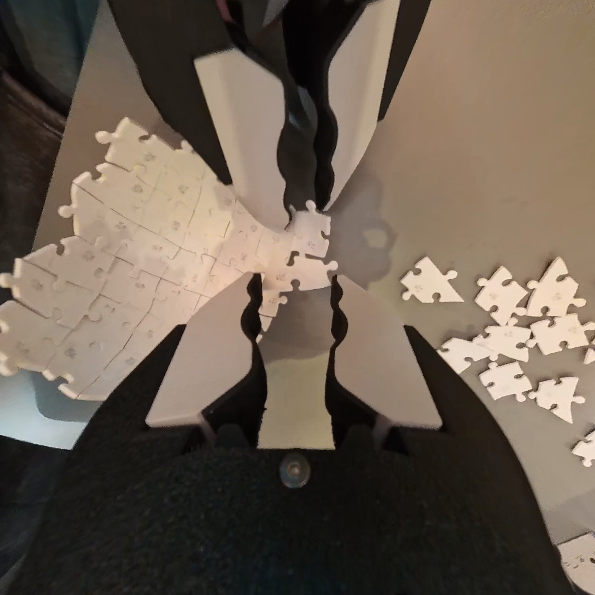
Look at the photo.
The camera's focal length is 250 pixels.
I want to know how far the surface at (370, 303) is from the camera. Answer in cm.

10.4 centimetres.

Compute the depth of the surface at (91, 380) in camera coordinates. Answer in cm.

12.8 centimetres.

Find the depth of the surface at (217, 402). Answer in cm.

6.5 centimetres.

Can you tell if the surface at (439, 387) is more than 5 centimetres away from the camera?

Yes.

